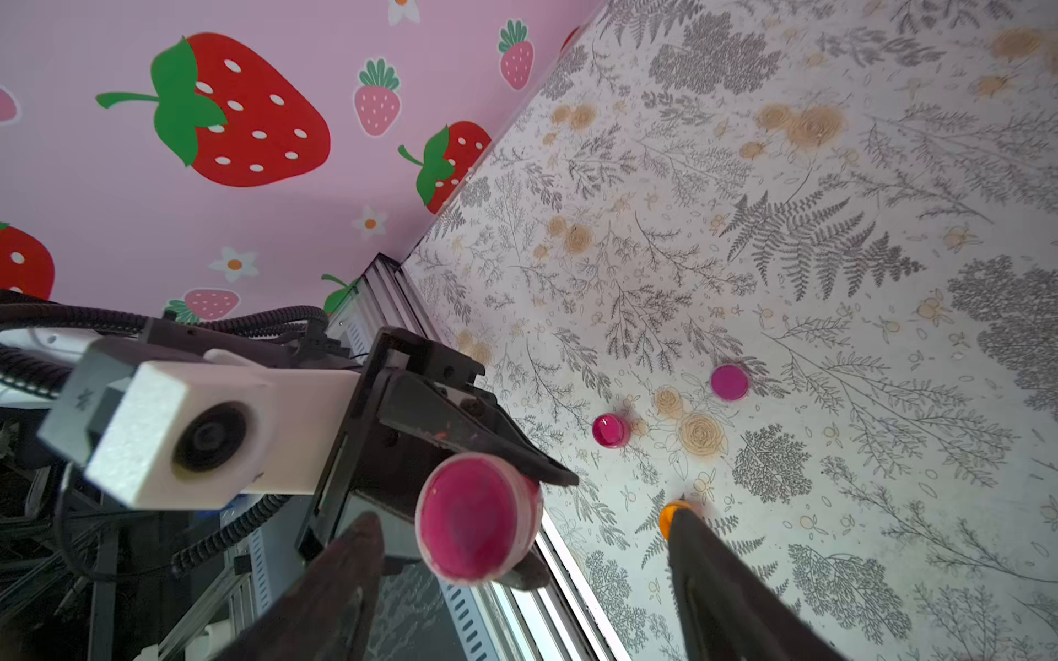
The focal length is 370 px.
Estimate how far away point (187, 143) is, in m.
0.459
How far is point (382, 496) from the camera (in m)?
0.151
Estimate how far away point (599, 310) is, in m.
0.446
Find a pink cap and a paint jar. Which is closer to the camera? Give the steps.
Pink cap: at (729, 379), depth ≈ 34.8 cm
Paint jar: at (479, 510), depth ≈ 10.5 cm
Depths: 10.5 < 34.8
Answer: paint jar
